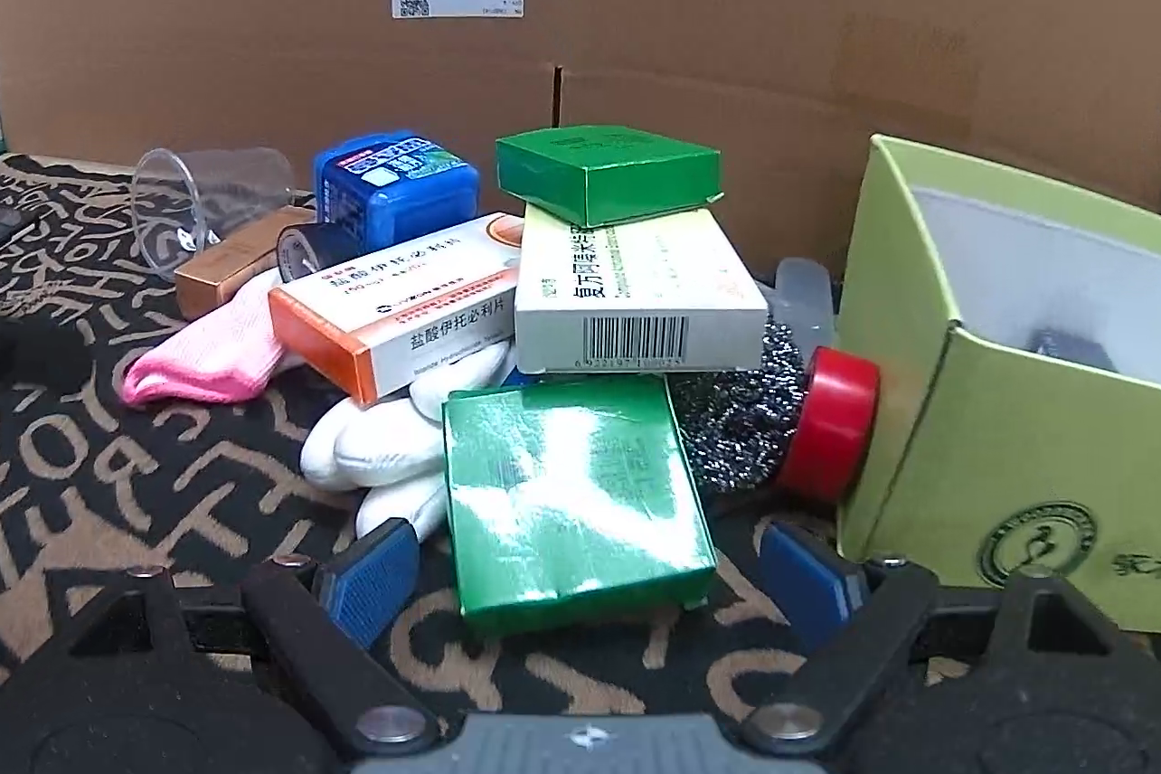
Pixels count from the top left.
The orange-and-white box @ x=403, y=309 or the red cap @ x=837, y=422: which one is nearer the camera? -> The red cap
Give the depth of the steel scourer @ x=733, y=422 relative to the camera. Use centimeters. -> 18.5 centimeters
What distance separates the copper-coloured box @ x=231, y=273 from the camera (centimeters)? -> 24.9 centimeters
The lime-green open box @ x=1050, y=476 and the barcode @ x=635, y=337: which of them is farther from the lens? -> The barcode
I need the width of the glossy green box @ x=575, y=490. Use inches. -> 2.3 inches
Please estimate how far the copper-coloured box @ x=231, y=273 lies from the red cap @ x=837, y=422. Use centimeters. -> 23.4 centimeters
